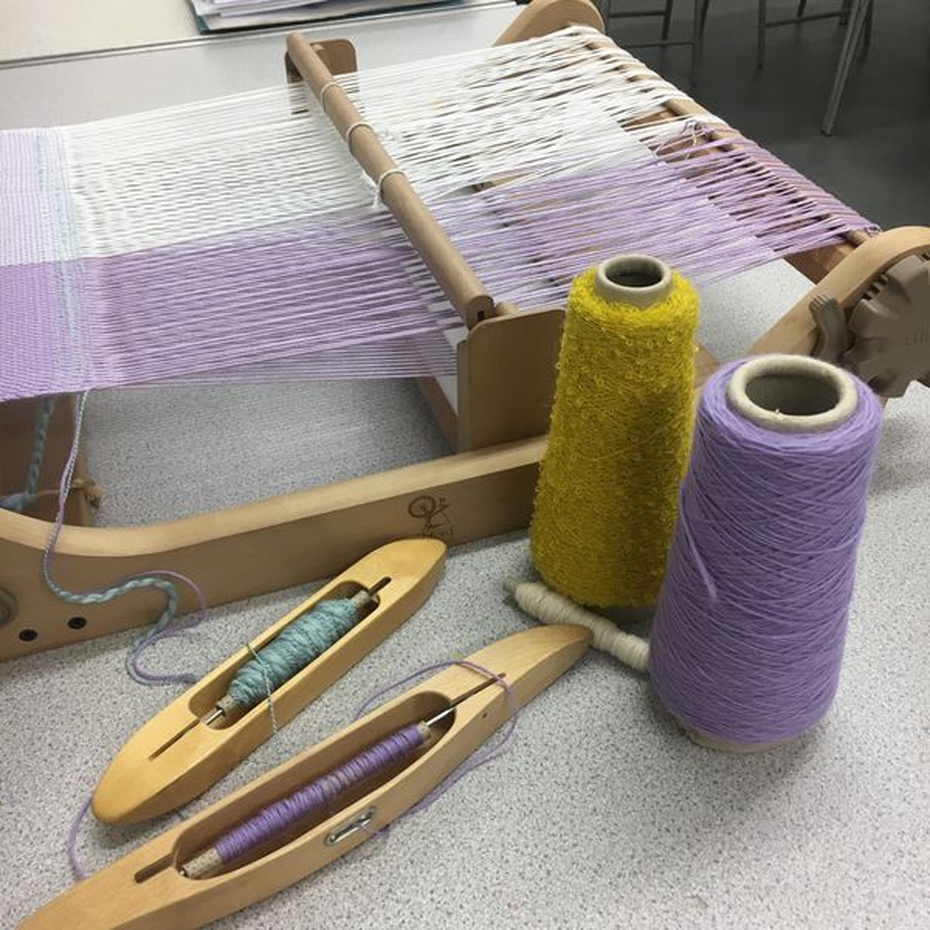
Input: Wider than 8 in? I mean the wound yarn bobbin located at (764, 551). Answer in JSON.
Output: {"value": false}
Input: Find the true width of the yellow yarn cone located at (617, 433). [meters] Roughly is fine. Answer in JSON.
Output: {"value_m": 0.07}
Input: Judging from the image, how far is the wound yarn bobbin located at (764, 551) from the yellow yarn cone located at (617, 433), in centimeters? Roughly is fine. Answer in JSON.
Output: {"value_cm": 11}
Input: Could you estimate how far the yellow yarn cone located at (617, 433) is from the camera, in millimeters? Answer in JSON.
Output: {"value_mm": 751}
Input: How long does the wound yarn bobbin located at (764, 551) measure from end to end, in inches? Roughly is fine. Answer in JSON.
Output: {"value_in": 8}
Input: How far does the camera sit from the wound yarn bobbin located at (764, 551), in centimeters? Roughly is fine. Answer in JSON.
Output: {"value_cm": 68}
